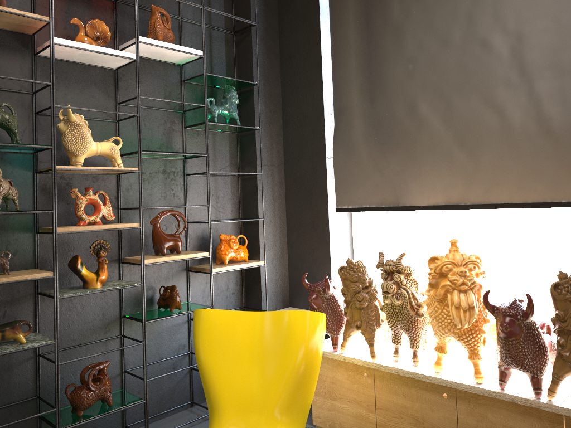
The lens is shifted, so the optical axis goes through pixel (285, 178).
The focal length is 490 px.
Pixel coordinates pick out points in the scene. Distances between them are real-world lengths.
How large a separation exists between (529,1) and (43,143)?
281 centimetres

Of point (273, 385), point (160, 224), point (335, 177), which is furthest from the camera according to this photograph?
point (335, 177)

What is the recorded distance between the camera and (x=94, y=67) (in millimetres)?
3061

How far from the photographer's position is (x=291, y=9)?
12.8 feet

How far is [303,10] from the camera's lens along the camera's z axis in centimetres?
382

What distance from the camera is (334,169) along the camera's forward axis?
3584 millimetres

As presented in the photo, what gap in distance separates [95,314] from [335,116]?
2075mm

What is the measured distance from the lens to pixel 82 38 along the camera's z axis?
2.84 metres

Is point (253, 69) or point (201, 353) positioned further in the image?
point (253, 69)

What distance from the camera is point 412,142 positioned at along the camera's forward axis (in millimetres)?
3114

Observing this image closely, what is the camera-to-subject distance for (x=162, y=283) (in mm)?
3304

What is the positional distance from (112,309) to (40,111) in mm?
1257

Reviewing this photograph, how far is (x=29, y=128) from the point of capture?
9.08ft

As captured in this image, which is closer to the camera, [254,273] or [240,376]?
[240,376]

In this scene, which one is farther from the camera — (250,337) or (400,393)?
(400,393)

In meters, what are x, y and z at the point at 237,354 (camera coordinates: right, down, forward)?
(-0.22, 0.82, 2.29)

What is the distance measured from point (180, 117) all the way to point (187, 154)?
429 millimetres

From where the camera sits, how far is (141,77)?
10.8 ft

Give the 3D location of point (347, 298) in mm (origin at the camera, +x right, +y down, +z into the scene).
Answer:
(332, 648, 2660)

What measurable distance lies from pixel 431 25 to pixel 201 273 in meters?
2.27

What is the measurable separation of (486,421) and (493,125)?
153 centimetres

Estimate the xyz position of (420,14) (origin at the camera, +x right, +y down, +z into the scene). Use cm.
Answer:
(85, -103, 311)

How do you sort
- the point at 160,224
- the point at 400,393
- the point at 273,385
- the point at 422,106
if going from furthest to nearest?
the point at 160,224 > the point at 422,106 > the point at 400,393 > the point at 273,385
